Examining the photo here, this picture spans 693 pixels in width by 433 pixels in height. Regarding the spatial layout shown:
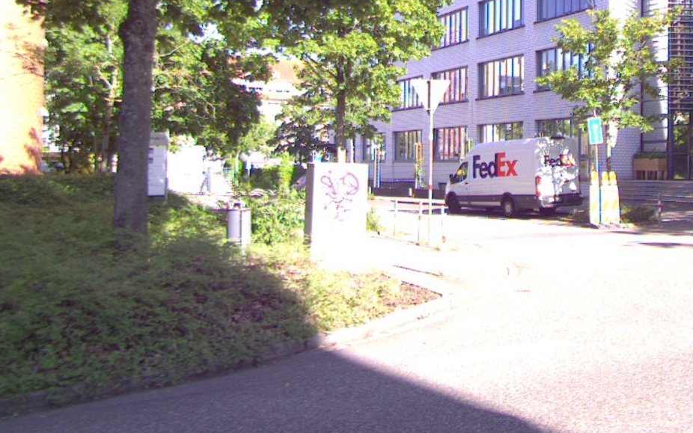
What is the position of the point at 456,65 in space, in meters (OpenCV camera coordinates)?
(6.88, -8.99, 44.78)

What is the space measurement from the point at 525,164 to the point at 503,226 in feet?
24.3

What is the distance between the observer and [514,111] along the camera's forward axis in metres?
38.9

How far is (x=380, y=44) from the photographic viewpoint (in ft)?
64.9

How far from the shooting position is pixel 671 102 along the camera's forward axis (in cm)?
3818

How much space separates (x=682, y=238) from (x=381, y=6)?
8.17 meters

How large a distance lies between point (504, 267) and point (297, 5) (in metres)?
5.23

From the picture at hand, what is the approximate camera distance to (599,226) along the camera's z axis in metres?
17.9

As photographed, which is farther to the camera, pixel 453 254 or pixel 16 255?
pixel 453 254

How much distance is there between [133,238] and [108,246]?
0.72m

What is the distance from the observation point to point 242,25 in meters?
18.8

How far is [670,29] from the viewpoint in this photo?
3135cm

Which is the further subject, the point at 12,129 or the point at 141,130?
the point at 12,129

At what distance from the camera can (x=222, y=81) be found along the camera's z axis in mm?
25829

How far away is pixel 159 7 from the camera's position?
37.2 ft

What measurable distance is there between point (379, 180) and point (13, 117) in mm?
26442

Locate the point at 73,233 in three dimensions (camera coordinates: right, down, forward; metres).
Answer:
(-2.52, 0.13, 7.34)

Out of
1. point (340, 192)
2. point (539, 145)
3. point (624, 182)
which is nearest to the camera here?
point (340, 192)

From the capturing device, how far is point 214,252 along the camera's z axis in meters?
7.29

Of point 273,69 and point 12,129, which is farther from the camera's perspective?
point 273,69

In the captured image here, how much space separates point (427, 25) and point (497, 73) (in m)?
22.0

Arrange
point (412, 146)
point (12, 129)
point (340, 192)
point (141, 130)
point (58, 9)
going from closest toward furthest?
1. point (141, 130)
2. point (340, 192)
3. point (58, 9)
4. point (12, 129)
5. point (412, 146)

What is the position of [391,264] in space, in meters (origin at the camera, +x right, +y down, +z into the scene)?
(0.64, 0.62, 10.21)
